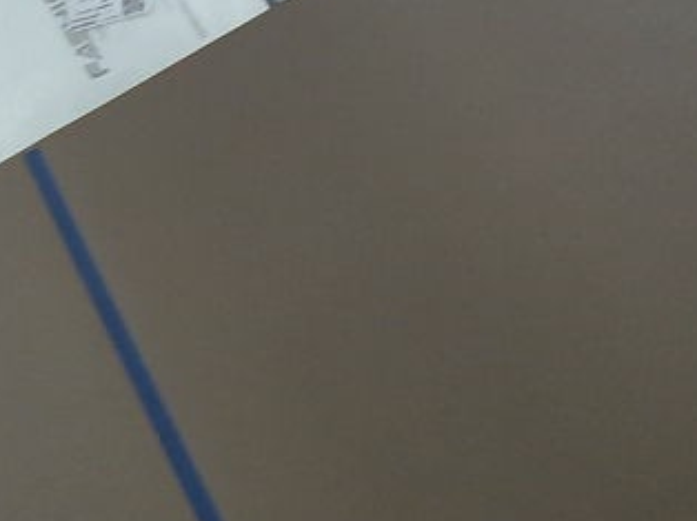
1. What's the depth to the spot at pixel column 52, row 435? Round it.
about 19in
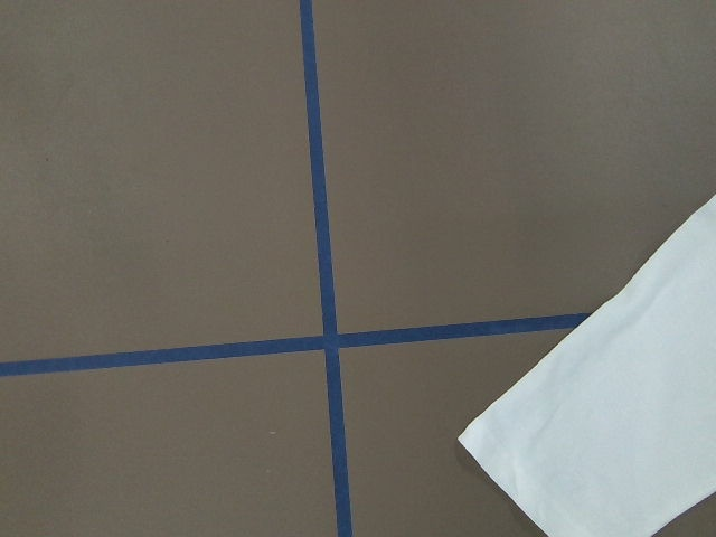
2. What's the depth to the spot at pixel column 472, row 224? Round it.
about 15in
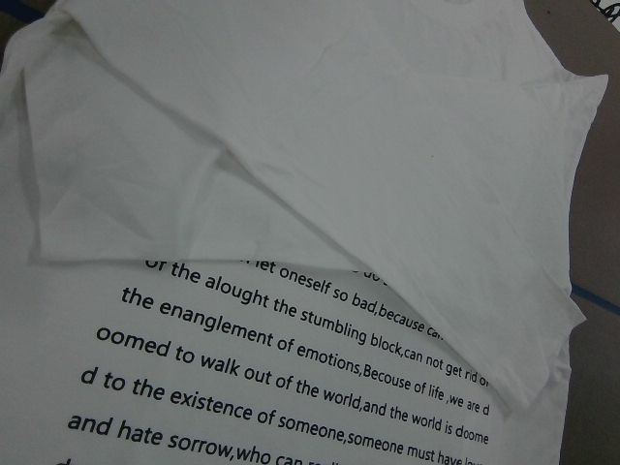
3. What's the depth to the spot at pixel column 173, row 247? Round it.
about 11in
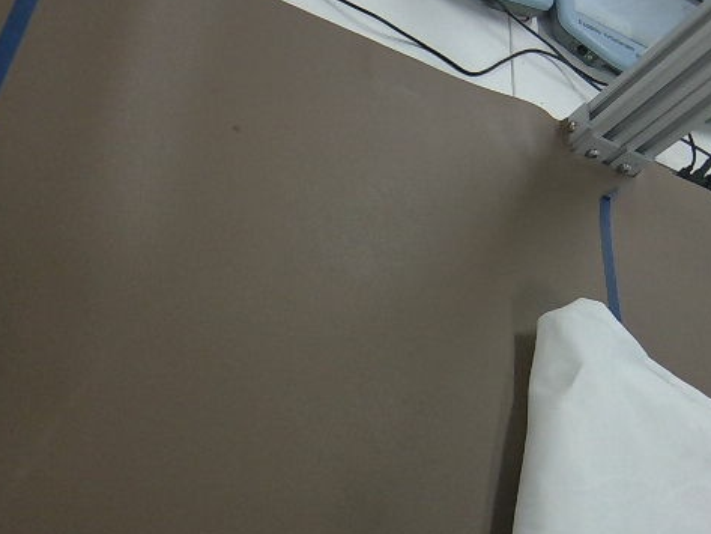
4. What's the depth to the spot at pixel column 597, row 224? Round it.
about 20in
